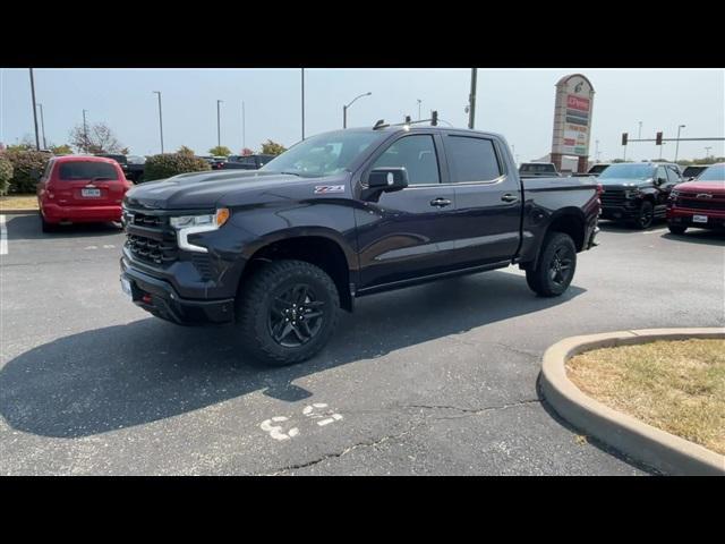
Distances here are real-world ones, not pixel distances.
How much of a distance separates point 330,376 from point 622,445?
2.02 m

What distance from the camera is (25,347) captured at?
4.48m

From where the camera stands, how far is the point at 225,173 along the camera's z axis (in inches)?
180

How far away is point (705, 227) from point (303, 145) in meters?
10.6

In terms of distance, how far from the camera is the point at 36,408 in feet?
11.2

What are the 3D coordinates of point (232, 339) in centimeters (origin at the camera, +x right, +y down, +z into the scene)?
(-119, 62, 477)

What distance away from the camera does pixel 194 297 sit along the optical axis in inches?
143

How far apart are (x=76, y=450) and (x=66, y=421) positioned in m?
0.42

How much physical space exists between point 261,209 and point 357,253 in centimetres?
94

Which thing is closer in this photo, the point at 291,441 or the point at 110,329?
the point at 291,441

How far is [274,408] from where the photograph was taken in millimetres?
3471

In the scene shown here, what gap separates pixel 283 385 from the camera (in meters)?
3.81

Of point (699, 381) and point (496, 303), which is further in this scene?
point (496, 303)

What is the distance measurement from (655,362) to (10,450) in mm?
4385

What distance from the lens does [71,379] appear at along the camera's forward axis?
152 inches

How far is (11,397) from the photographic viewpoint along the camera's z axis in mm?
3559

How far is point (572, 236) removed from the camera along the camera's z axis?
21.9ft

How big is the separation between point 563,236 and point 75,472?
18.2 feet

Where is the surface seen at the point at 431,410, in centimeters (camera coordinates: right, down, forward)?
(46, 92, 347)

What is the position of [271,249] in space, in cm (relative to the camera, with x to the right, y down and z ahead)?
(-70, -17, 402)

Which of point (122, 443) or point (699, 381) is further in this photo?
point (699, 381)

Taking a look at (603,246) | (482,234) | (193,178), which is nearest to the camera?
(193,178)

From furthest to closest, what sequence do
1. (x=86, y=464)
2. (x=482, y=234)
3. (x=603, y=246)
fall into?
(x=603, y=246)
(x=482, y=234)
(x=86, y=464)
